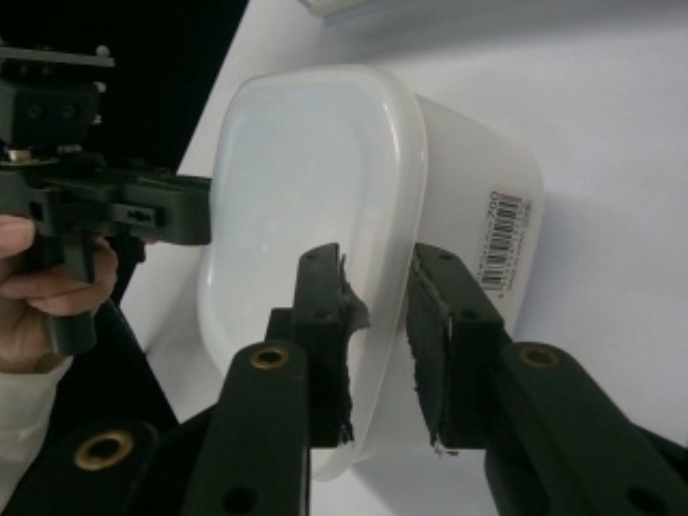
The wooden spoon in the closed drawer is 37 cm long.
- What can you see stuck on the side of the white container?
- A barcode label is stuck on the side of the white container.
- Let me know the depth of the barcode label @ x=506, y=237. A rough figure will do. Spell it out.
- fourteen centimetres
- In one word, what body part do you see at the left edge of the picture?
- Hand
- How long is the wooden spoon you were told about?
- The wooden spoon is 37 cm long.
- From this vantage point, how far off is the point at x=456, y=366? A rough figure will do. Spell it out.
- seven centimetres
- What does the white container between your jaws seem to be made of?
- It seems to be made of translucent plastic.
